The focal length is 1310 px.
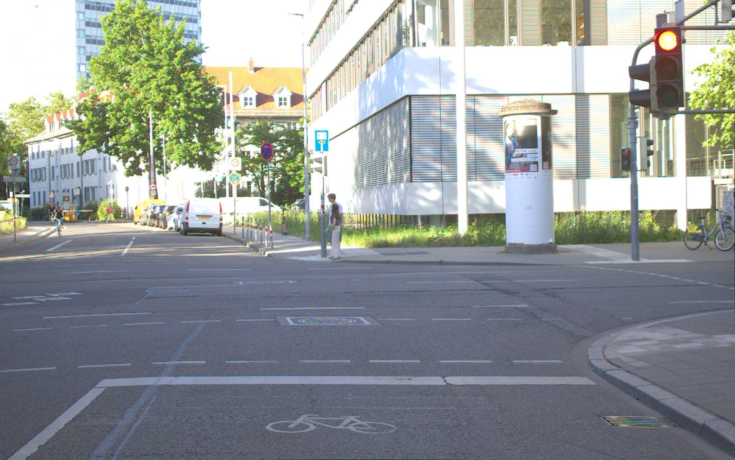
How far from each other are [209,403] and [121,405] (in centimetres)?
68

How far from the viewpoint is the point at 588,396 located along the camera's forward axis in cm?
1093

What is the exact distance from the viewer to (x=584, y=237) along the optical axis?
4035cm

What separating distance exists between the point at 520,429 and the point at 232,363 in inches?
160

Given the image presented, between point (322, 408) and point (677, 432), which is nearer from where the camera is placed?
point (677, 432)

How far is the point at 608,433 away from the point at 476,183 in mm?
34218

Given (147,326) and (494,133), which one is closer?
(147,326)

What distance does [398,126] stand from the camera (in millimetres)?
53344

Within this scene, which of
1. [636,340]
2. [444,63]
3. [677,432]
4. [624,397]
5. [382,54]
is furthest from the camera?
[382,54]

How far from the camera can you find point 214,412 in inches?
385

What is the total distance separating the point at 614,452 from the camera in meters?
8.50

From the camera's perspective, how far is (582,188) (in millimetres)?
47567

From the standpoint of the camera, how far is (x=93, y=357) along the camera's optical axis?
530 inches

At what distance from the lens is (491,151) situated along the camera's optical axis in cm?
4729

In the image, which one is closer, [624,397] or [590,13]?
[624,397]

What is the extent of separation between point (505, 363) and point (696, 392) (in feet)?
8.84

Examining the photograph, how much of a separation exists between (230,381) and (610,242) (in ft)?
97.7

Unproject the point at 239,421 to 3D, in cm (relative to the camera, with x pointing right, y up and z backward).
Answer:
(-91, -140, -948)

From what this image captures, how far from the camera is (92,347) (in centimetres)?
1440

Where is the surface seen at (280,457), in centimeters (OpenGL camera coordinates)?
(-52, -143, -813)

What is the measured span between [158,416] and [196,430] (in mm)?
709

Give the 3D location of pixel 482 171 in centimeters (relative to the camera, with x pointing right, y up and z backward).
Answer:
(423, 191, -4731)

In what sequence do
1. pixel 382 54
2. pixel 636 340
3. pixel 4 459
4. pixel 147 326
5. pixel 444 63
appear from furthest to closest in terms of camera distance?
pixel 382 54 > pixel 444 63 > pixel 147 326 > pixel 636 340 > pixel 4 459
